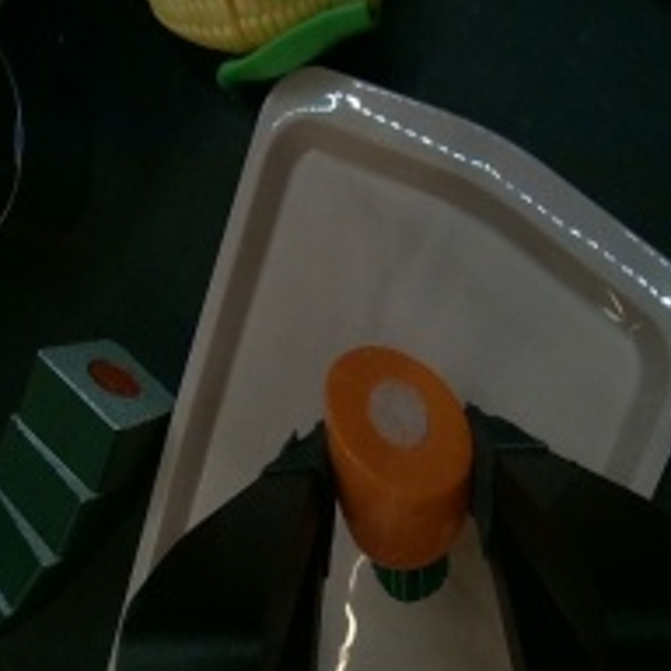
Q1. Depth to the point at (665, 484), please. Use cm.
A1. It's roughly 15.1 centimetres from the lens.

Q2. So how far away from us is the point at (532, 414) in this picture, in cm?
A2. Around 16.2 centimetres.

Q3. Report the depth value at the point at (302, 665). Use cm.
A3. It's roughly 10.6 centimetres from the lens.

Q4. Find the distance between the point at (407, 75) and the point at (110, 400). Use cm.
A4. 12.2 centimetres or so.

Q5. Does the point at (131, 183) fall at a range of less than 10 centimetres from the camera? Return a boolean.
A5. false

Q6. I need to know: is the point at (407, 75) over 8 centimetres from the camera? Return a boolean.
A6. true

